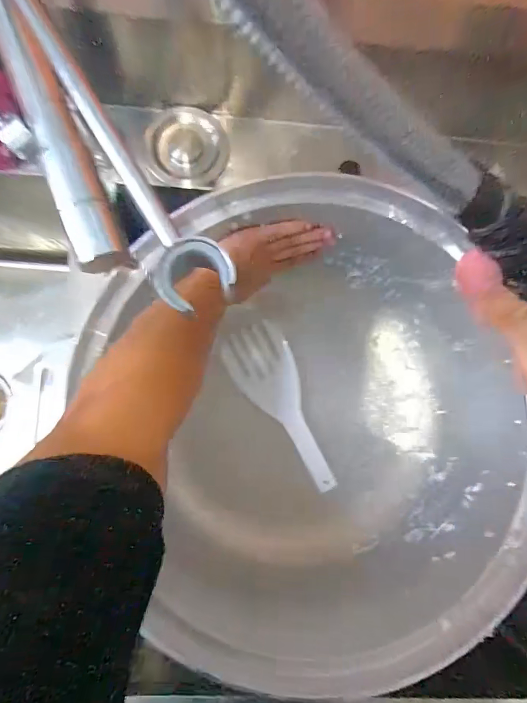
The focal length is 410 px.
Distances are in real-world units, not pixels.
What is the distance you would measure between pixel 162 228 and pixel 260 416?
434 mm

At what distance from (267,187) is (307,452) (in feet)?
1.17

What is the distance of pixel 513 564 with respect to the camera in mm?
386

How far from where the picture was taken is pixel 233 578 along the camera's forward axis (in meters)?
0.52

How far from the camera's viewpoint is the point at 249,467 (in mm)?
570

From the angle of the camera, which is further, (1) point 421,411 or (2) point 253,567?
(1) point 421,411

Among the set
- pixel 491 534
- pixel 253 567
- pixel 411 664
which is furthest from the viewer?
pixel 253 567

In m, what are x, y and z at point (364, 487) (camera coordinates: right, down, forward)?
(0.144, 0.194, 0.582)

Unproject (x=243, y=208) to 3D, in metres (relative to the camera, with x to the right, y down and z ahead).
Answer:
(-0.021, -0.147, 0.421)

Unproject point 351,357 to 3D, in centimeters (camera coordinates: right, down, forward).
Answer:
(13.0, 1.0, 60.7)

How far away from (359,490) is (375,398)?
0.439ft

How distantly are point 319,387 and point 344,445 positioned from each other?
0.299ft

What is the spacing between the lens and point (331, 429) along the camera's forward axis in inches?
23.49

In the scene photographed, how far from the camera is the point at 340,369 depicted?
60.5 centimetres

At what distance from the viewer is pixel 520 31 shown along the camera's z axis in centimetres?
45.9

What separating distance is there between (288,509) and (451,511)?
20.8 cm

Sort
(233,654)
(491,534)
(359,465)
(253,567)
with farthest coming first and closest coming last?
(359,465), (253,567), (233,654), (491,534)

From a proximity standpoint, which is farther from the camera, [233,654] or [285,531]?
[285,531]

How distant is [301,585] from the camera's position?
1.759 feet

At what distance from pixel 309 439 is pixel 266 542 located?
0.15 meters

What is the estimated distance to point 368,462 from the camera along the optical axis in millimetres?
590

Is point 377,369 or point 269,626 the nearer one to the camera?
point 269,626

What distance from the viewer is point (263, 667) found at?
0.49m
